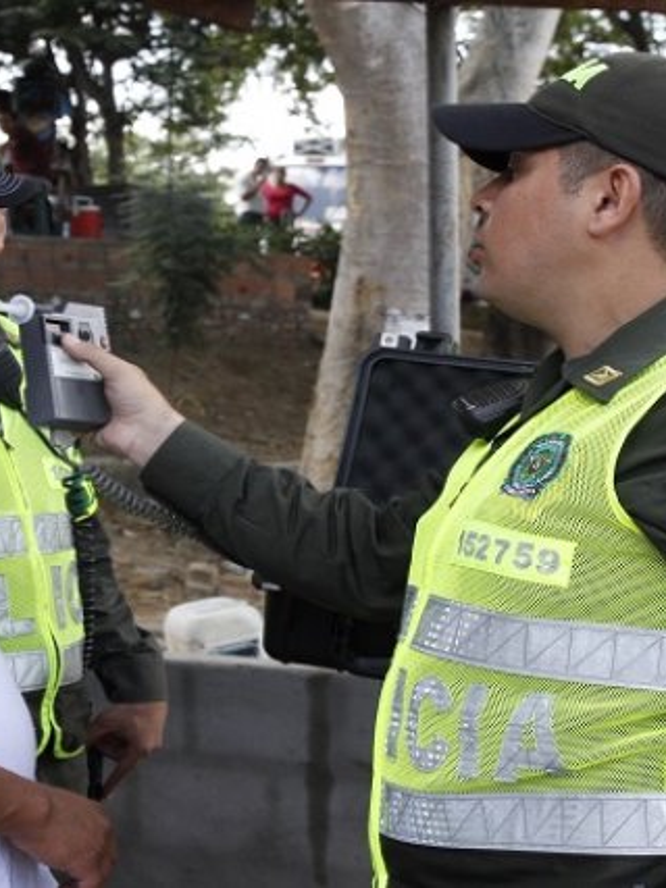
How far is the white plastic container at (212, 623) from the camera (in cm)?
559.4
